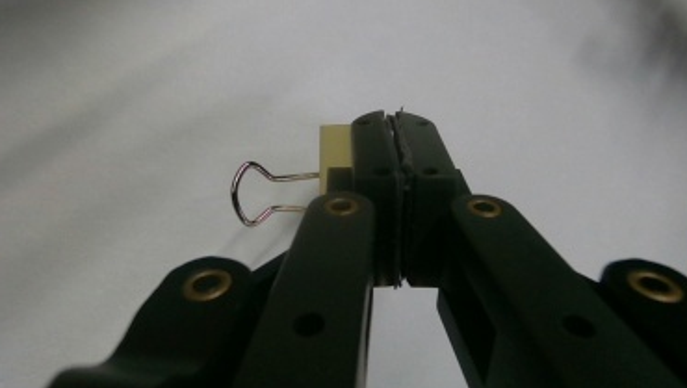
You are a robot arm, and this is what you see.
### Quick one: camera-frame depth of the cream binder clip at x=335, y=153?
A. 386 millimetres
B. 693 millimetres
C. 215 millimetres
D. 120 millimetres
D

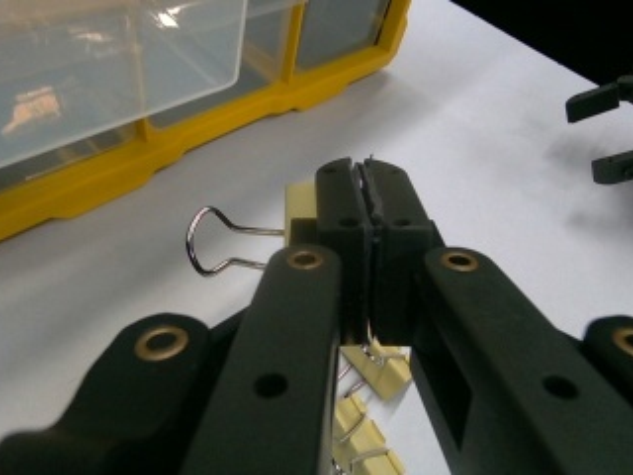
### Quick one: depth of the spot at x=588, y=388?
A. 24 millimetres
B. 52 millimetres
B

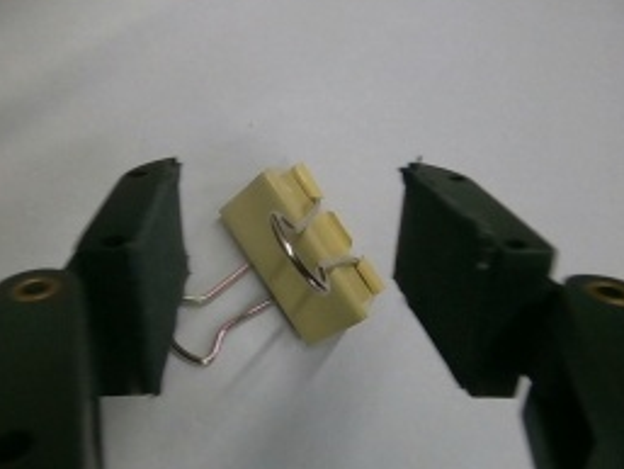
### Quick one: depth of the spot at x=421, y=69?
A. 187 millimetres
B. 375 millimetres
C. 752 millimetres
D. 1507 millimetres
A

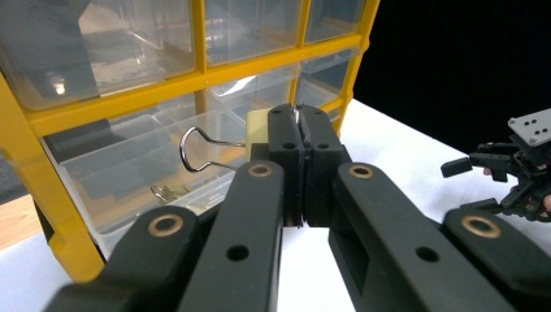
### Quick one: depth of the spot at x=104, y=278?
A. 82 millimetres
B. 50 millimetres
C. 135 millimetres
B

